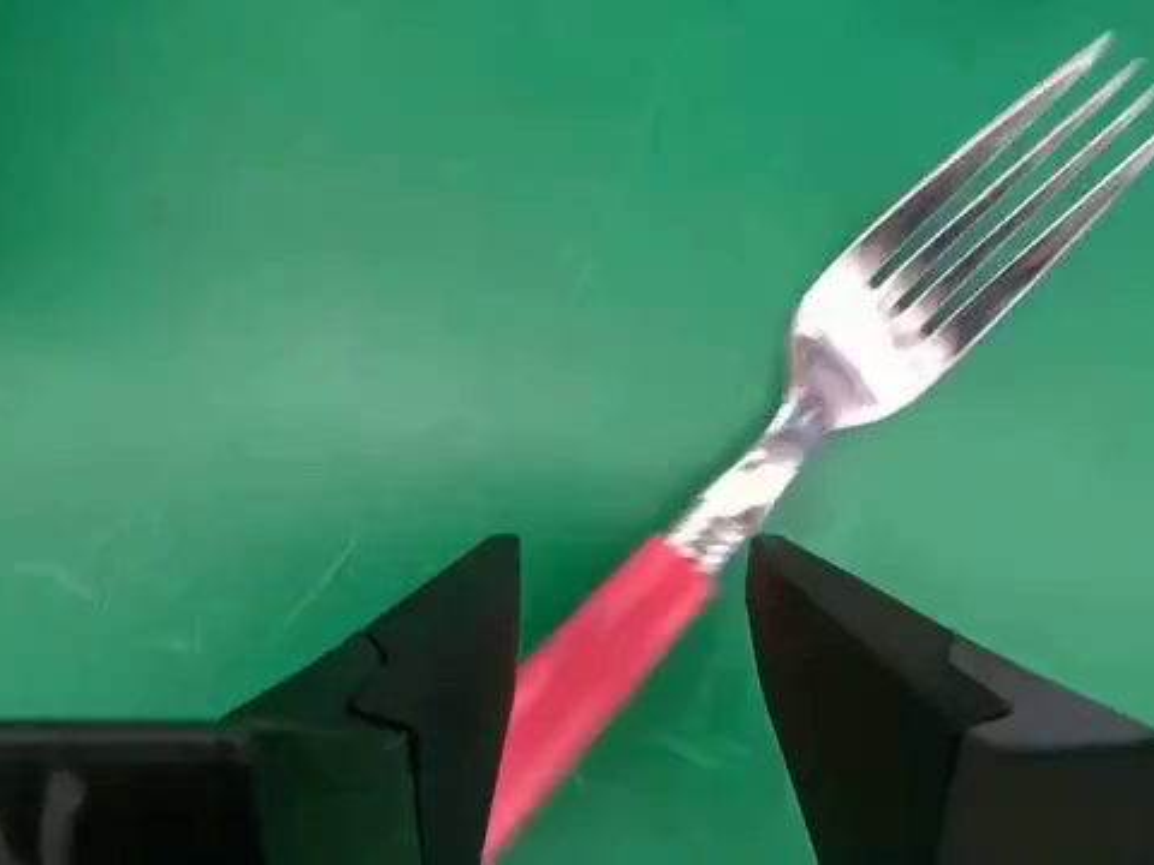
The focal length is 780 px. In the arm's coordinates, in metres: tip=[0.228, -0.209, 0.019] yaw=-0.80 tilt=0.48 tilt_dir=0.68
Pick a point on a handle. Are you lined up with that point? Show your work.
Handle: pixel (611, 637)
Where the gripper would land: (625, 566)
Offset right in the picture ≈ -0.002 m
Offset up in the picture ≈ -0.011 m
Picture right, in the arm's axes = (cos(yaw), sin(yaw)) = (cos(-0.80), sin(-0.80)) = (0.697, -0.717)
Picture up, in the arm's axes = (-sin(yaw), cos(yaw)) = (0.717, 0.697)
Move = offset right × picture right + offset up × picture up = -0.002 × (0.697, -0.717) + (-0.011) × (0.717, 0.697) = (-0.009, -0.006) m
New position = tip + move = (0.228, -0.209) + (-0.009, -0.006) = (0.219, -0.215) m
Length of the move = √((-0.009)² + (-0.006)²) = 0.011 m
Lined up (within 0.02 m)? 0.011 < 0.02, so yes
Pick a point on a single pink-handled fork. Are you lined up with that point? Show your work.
Single pink-handled fork: pixel (878, 337)
Where the gripper would land: (625, 566)
Offset right in the picture ≈ 0.045 m
Offset up in the picture ≈ 0.040 m
Picture right, in the arm's axes = (cos(yaw), sin(yaw)) = (cos(-0.80), sin(-0.80)) = (0.697, -0.717)
Picture up, in the arm's axes = (-sin(yaw), cos(yaw)) = (0.717, 0.697)
Move = offset right × picture right + offset up × picture up = 0.045 × (0.697, -0.717) + 0.040 × (0.717, 0.697) = (0.060, -0.004) m
New position = tip + move = (0.228, -0.209) + (0.060, -0.004) = (0.288, -0.213) m
Length of the move = √(0.060² + (-0.004)²) = 0.060 m
Lined up (within 0.02 m)? 0.060 ≥ 0.02, so no
